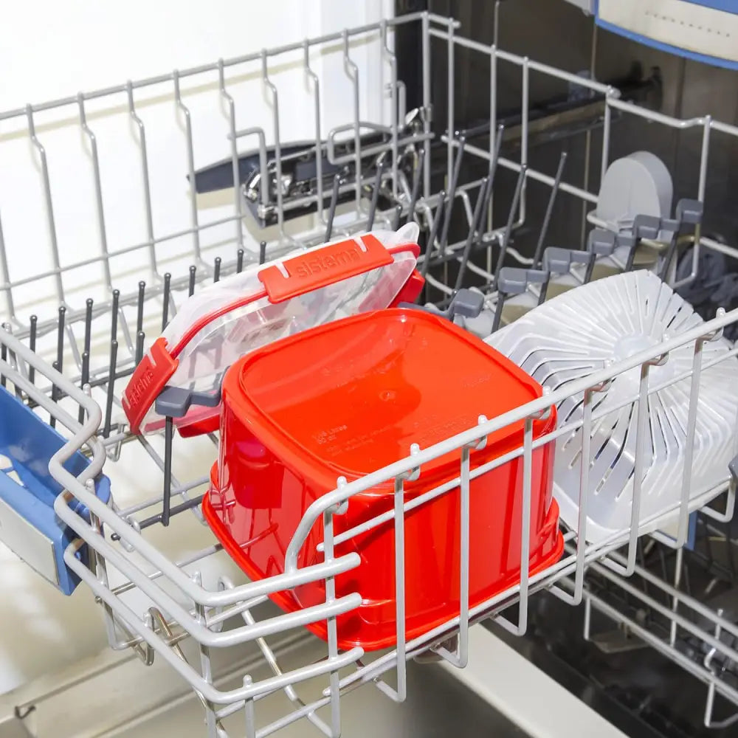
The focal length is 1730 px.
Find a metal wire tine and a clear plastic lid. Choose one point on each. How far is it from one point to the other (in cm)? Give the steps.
Metal wire tine: pixel (689, 443), depth ≈ 83.4 cm
Clear plastic lid: pixel (267, 314), depth ≈ 87.0 cm
Difference in the image plane ≈ 21.5 cm
Depth difference = 87.0 - 83.4 = 3.6 cm
Total distance = √(difference in the image plane² + depth difference²) = √(21.5² + 3.6²) = 21.8 cm
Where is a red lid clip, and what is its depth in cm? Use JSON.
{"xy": [323, 267], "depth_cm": 84.9}
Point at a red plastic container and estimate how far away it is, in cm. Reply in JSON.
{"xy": [365, 433], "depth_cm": 79.4}
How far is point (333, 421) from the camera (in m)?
0.802
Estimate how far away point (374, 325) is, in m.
0.883
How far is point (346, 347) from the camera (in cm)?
86.2
